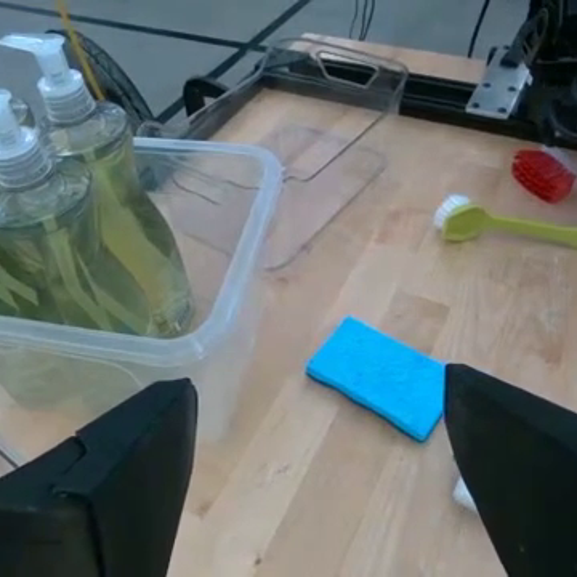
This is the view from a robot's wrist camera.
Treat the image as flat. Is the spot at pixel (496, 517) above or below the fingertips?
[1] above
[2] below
2

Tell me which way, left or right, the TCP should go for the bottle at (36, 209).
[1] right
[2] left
2

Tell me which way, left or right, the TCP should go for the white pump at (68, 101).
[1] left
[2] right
1

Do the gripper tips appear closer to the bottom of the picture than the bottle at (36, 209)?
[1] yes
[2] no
1

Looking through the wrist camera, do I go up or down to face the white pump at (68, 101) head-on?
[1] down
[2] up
2

